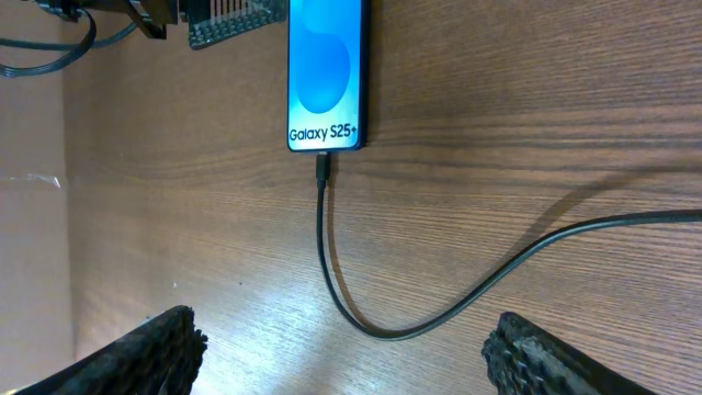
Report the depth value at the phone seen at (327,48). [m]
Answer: approximately 0.257 metres
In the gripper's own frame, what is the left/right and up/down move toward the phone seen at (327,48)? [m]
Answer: left: 0.016 metres / up: 0.062 metres
